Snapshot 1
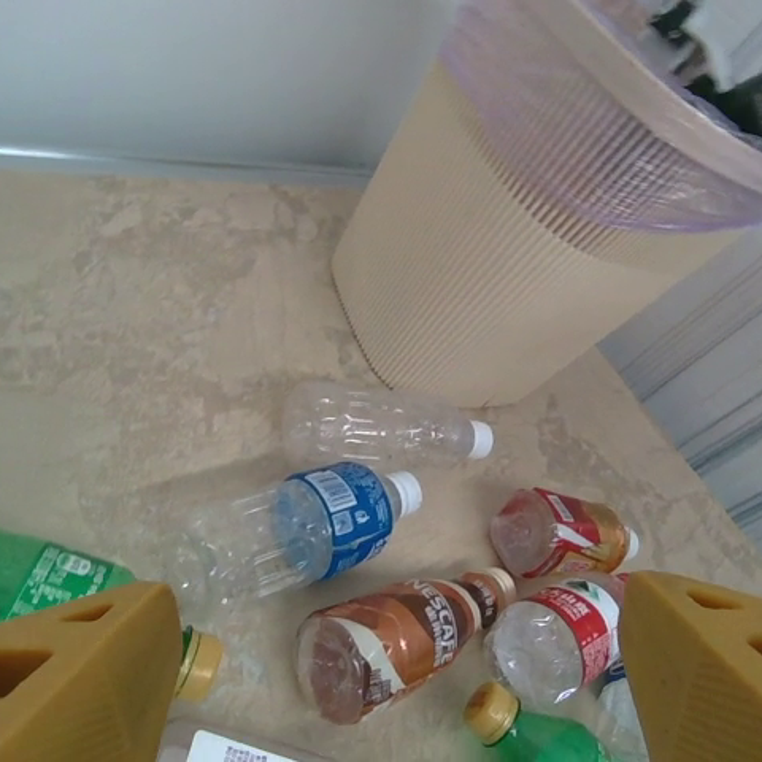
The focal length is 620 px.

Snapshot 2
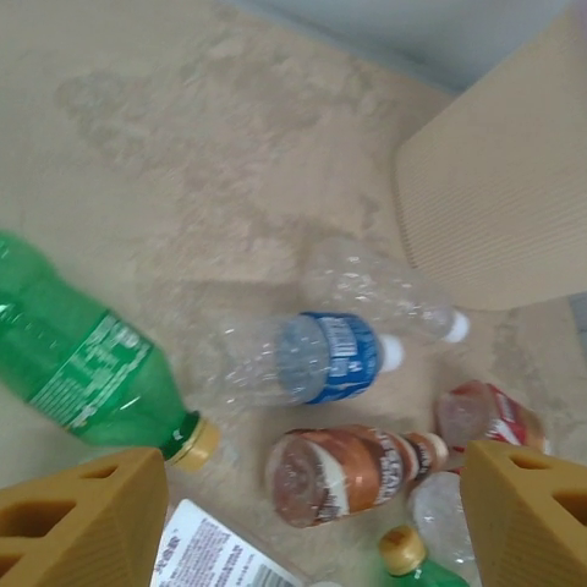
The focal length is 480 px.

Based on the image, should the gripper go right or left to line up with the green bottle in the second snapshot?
left
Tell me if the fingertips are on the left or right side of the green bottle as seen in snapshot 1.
left
